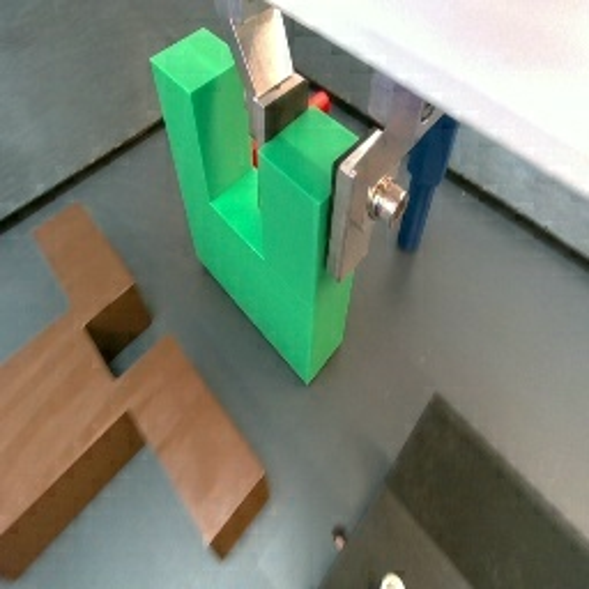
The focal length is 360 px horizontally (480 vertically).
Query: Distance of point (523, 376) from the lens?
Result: 0.198 meters
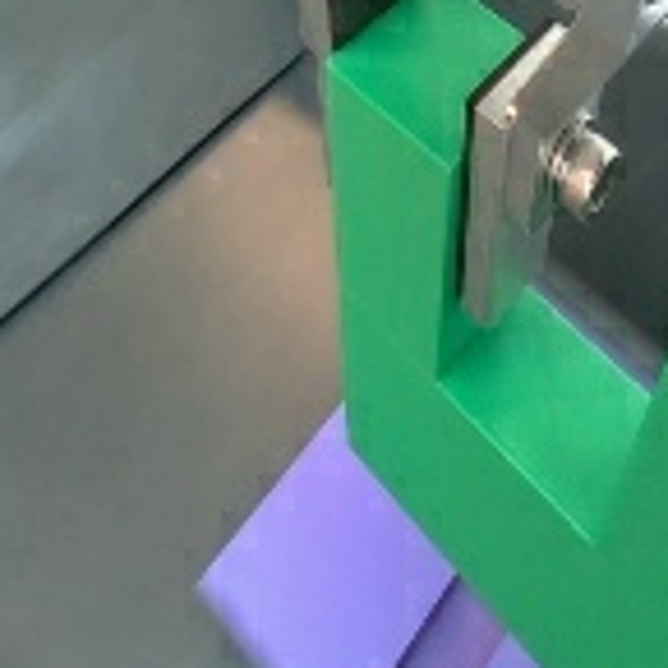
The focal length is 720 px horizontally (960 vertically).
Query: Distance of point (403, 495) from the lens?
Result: 0.191 meters
